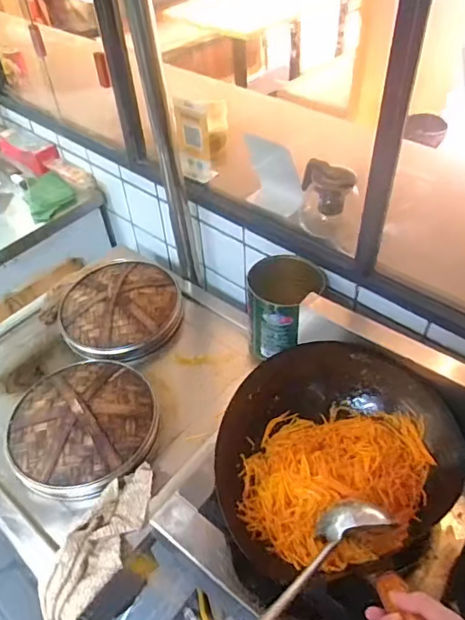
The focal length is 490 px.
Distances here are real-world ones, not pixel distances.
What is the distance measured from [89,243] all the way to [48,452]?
2.379 feet

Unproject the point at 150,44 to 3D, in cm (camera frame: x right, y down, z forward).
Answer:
(-14.4, -46.6, 85.4)

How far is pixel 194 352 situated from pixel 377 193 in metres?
0.512

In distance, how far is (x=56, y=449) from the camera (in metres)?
0.868

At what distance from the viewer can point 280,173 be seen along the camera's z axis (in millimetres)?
1015

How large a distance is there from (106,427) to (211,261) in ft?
1.703

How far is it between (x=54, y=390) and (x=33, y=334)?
0.733ft

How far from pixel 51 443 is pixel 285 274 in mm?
527

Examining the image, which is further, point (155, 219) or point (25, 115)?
point (25, 115)

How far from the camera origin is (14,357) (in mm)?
1079

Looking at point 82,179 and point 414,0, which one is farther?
point 82,179

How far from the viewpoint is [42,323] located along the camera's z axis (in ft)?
3.776

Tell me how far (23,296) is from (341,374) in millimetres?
930

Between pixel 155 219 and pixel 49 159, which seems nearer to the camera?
pixel 155 219

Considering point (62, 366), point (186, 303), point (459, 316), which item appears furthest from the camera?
point (186, 303)

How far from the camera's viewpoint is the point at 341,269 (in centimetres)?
94.5

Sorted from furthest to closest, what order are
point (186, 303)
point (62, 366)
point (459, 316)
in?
point (186, 303) > point (62, 366) > point (459, 316)

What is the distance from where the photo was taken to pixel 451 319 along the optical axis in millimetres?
849

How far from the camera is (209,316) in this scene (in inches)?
45.97

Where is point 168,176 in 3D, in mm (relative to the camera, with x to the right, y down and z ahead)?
(-136, -285, 1035)

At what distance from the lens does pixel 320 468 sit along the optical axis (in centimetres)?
70.2

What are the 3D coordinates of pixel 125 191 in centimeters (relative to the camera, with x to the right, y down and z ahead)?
(-29.2, -32.4, 132.8)

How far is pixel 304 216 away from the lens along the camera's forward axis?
3.331 feet
